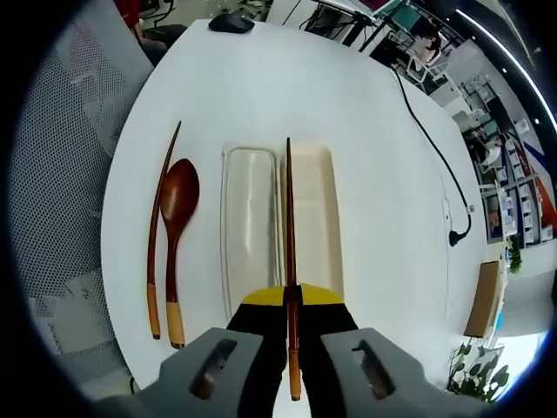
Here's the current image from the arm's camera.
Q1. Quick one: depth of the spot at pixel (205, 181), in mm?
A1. Depth: 170mm.

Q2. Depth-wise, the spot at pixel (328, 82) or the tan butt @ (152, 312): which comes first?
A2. The tan butt @ (152, 312) is closer.

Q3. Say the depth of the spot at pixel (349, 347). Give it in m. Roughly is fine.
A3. Depth: 0.05m.

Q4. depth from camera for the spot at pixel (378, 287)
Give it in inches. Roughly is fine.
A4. Roughly 8in from the viewpoint.

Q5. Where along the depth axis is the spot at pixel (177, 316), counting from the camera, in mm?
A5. The depth is 125mm.

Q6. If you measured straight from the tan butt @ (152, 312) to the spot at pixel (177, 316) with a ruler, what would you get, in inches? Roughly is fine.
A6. ~1in

